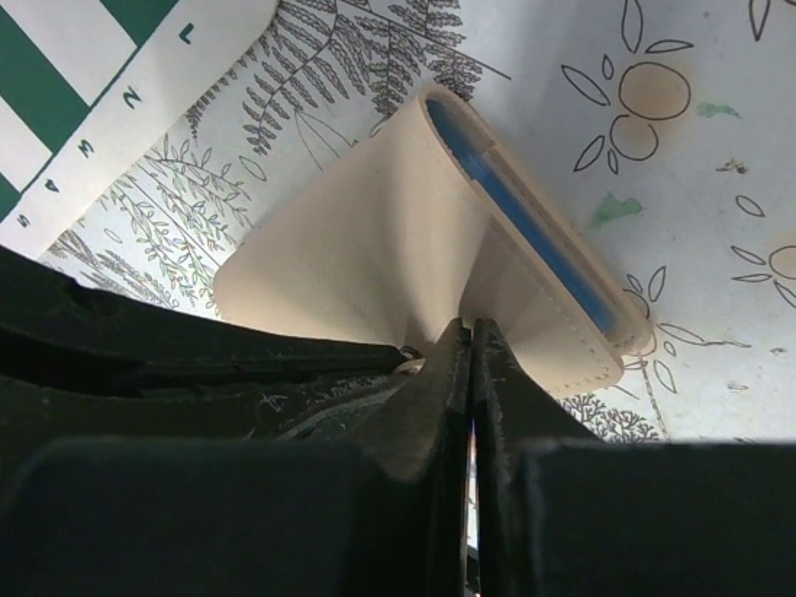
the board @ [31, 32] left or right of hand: left
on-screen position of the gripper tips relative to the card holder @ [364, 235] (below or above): below
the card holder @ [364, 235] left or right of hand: left
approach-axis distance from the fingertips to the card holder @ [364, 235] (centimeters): 1.9
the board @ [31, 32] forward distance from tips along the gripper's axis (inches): 3.1
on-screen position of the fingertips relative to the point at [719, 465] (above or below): above
